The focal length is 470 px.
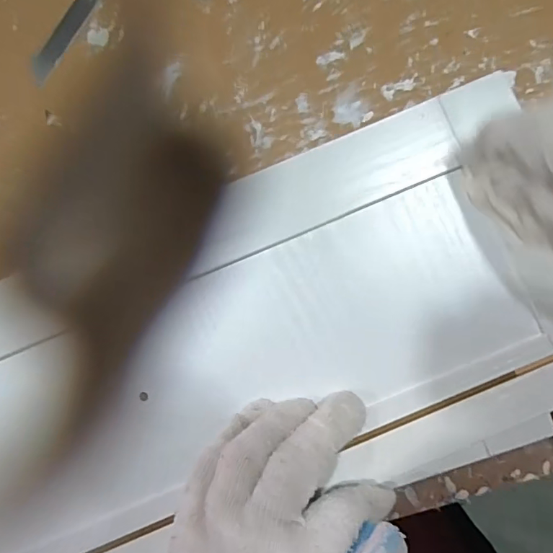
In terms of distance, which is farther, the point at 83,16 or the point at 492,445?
the point at 83,16

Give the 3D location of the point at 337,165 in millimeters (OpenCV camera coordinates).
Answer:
(34, -62, 262)

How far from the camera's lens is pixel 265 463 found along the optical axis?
0.221 m

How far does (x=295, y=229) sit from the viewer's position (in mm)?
262

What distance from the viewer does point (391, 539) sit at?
193 mm

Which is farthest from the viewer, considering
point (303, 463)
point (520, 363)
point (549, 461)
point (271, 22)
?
point (271, 22)

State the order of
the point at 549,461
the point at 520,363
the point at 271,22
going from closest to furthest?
the point at 520,363 < the point at 549,461 < the point at 271,22

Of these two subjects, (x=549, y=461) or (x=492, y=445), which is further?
(x=549, y=461)

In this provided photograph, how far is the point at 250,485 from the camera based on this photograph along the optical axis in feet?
0.718

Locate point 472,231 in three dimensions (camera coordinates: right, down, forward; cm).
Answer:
(10.8, -2.5, 25.6)

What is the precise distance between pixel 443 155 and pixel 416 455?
0.163m

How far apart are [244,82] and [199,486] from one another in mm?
270

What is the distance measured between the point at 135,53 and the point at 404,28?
199 millimetres

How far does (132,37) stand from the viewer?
0.352m

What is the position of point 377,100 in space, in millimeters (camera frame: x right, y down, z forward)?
(73, -127, 337)

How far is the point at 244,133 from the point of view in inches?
13.33

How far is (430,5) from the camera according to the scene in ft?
1.117

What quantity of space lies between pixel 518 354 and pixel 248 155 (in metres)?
0.215

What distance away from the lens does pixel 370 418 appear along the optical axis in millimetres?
248

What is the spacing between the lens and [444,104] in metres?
0.255

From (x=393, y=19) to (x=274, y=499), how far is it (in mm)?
327

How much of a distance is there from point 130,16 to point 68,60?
0.186 ft
